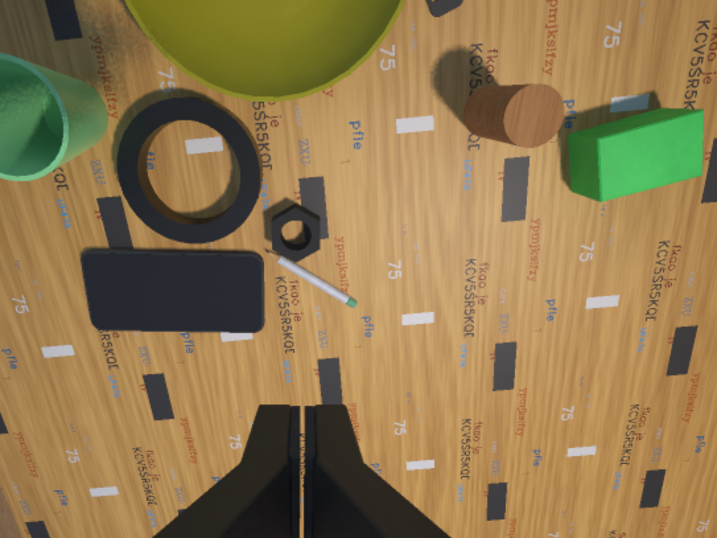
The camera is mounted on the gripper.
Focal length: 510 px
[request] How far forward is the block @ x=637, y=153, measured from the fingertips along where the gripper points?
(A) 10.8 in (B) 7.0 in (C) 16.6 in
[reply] A
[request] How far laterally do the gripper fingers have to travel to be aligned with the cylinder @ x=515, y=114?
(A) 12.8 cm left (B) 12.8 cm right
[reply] B
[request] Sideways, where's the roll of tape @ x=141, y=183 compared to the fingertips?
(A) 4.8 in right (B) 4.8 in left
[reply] B
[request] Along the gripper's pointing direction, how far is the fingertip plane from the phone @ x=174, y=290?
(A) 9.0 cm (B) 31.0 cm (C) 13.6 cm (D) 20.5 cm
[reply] B
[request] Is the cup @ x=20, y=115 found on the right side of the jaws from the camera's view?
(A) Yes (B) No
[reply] B
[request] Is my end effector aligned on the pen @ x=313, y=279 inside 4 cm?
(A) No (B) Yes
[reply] A
